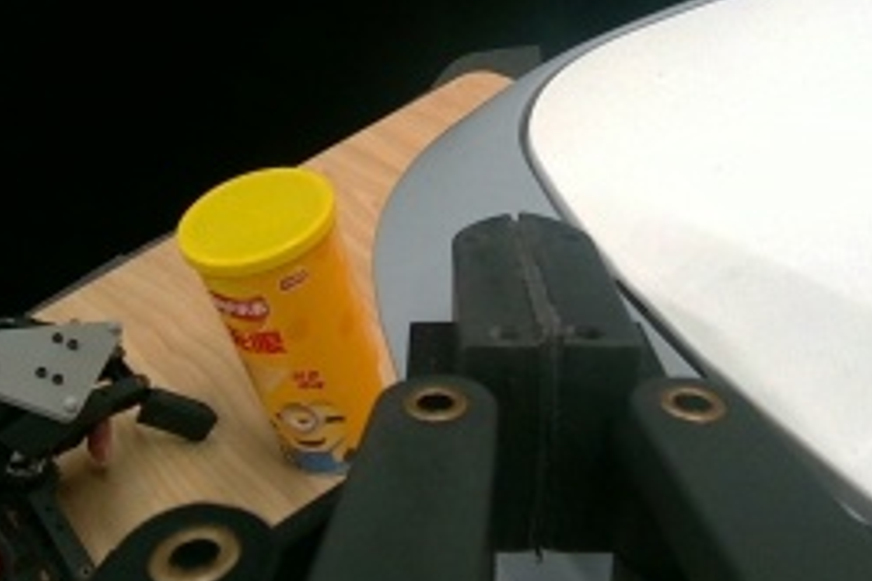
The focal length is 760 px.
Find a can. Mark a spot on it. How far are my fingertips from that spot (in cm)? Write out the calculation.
Where the fingertips would meet: at (510, 281), depth ≈ 11.2 cm
Can: at (278, 327), depth ≈ 33.7 cm
Forward = object depth − fingertip depth = 33.7 − 11.2 = 22.5 cm
Right of the fingertips ≈ -8.5 cm
Down from the fingertips ≈ 3.3 cm
Distance = √(forward² + right² + down²) = √(22.5² + (-8.5)² + 3.3²) = 24.3 cm
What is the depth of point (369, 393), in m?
0.38
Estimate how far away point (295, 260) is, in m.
0.32
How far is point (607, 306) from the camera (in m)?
0.08
